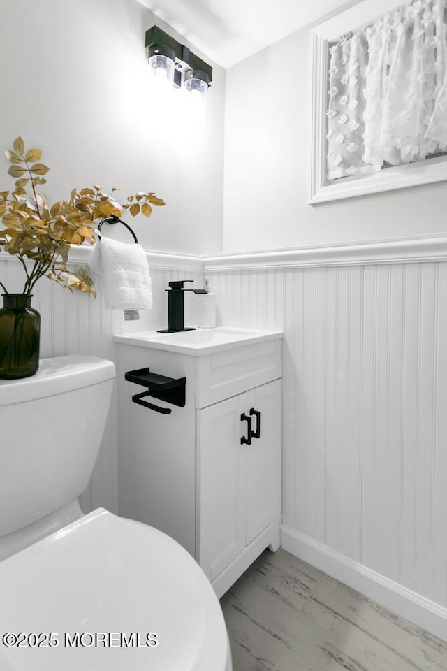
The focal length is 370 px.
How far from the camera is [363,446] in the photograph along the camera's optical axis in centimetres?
122

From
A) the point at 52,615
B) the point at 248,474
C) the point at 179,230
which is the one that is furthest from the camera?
the point at 179,230

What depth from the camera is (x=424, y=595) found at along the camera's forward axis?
1115 millimetres

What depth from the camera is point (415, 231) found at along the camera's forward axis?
120cm

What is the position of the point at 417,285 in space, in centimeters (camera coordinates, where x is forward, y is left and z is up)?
(109, -57, 15)

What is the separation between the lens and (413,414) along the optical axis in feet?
3.68

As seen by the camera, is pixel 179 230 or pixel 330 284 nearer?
pixel 330 284

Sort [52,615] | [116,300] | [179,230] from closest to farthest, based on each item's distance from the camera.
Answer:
[52,615] < [116,300] < [179,230]

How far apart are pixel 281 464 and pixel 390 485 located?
1.30 feet

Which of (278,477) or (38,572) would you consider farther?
(278,477)

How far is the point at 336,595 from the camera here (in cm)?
122

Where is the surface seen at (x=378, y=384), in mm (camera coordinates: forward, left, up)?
(1184, -497, -158)

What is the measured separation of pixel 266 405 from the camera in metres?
1.32

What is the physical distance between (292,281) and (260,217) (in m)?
0.40

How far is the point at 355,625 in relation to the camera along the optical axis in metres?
1.11

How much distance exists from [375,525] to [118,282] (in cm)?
112

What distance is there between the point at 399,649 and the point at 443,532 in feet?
1.13

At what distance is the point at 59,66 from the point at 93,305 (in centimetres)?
74

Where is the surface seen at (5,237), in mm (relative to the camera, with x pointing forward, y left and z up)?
(875, 518, 231)

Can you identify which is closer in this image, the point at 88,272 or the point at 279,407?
the point at 88,272

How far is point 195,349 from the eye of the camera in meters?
1.01

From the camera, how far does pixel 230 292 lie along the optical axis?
1.56 meters

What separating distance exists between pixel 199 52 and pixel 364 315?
4.40 ft
